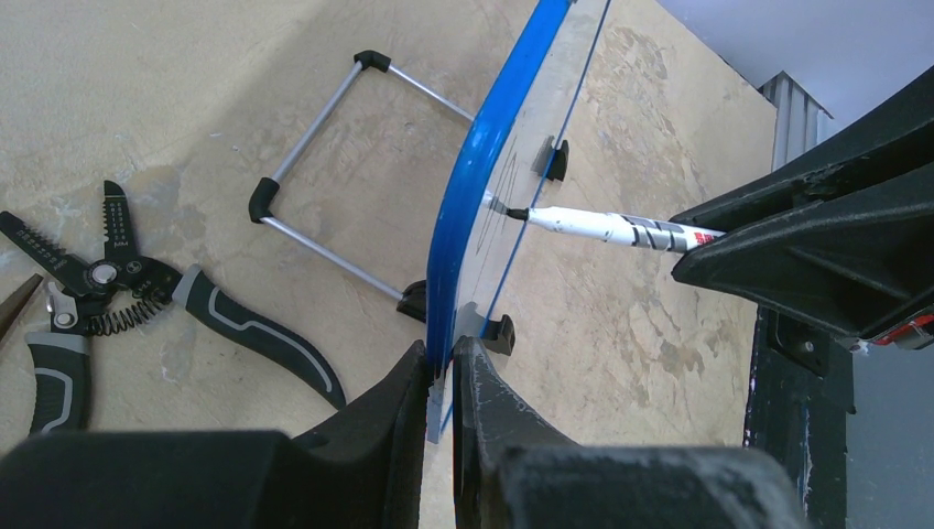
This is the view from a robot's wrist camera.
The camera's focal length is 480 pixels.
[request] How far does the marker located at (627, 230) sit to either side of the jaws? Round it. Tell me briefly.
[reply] About 6 cm to the right.
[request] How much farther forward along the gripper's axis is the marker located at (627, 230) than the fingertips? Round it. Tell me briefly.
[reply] Around 3 cm forward.
